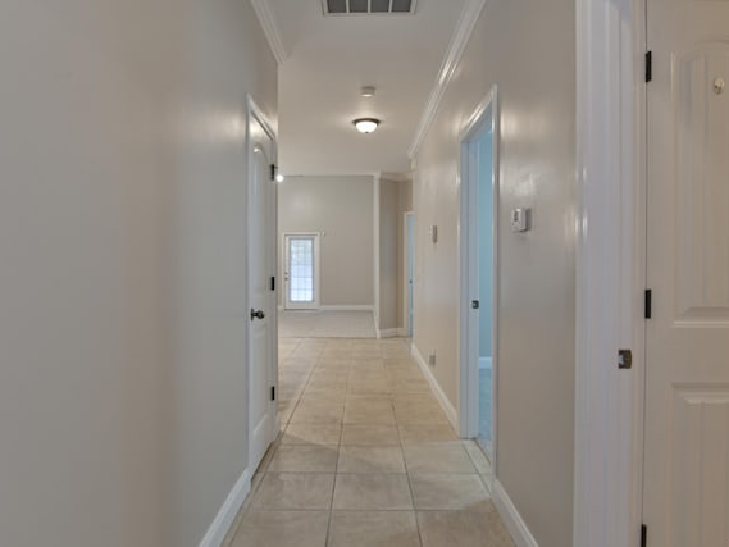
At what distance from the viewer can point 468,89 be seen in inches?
117

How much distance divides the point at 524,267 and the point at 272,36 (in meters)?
2.28

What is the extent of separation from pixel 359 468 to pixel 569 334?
1.71 meters

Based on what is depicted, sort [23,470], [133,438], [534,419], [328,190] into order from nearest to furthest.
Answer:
[23,470]
[133,438]
[534,419]
[328,190]

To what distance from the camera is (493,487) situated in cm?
235

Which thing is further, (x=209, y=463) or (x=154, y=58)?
(x=209, y=463)

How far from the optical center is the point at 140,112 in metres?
1.27

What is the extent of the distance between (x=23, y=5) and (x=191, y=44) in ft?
2.95

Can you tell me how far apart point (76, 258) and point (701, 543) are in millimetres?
1946

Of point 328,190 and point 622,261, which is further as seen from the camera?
point 328,190

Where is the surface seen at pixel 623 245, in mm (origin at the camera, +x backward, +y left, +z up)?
(-1364, -796, 87)

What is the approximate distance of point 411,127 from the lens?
5195 millimetres

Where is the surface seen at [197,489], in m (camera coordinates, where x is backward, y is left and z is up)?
(-1.71, 0.66, -0.85)

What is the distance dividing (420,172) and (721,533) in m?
4.68

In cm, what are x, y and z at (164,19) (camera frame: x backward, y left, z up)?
(-143, 66, 84)

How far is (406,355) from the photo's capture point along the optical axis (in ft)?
20.0

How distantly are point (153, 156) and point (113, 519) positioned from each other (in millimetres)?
1028

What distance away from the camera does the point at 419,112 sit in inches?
183

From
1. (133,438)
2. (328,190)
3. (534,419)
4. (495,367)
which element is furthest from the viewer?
(328,190)

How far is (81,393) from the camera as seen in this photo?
100 cm

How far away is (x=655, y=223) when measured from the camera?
4.51ft

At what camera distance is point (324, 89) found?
4.02 meters
